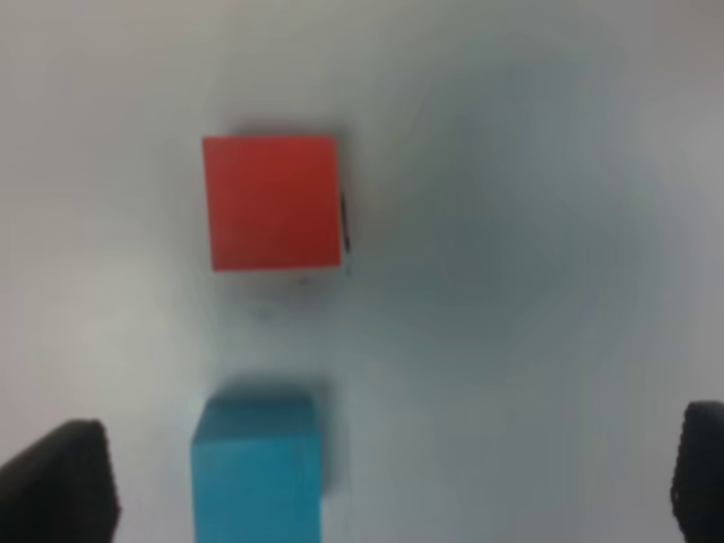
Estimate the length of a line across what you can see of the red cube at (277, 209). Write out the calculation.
Actual size ~ 4.2 cm
Edge pixels: (271, 134), (282, 269)
Size in pixels = sqrt((282 - 271)**2 + (269 - 134)**2) = 135 px
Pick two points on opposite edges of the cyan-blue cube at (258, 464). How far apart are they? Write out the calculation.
Actual size ~ 4.0 cm
Edge pixels: (191, 464), (321, 464)
Size in pixels = 321 - 191 = 130 px
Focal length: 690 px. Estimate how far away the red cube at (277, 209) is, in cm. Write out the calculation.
Distance from the camera = focal length * actual size / size in pixels = 690 * 4.2 / 135 = 21.5 cm
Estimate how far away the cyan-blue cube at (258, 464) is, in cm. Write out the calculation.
Distance from the camera = focal length * actual size / size in pixels = 690 * 4.0 / 130 = 21.2 cm
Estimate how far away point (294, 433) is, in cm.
22.1
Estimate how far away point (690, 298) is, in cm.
27.5
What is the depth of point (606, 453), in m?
0.274
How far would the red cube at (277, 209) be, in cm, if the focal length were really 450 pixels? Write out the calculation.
Distance from the camera = focal length * actual size / size in pixels = 450 * 4.2 / 135 = 14.0 cm
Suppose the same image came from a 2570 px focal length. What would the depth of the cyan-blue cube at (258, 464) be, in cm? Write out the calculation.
Distance from the camera = focal length * actual size / size in pixels = 2570 * 4.0 / 130 = 79.1 cm
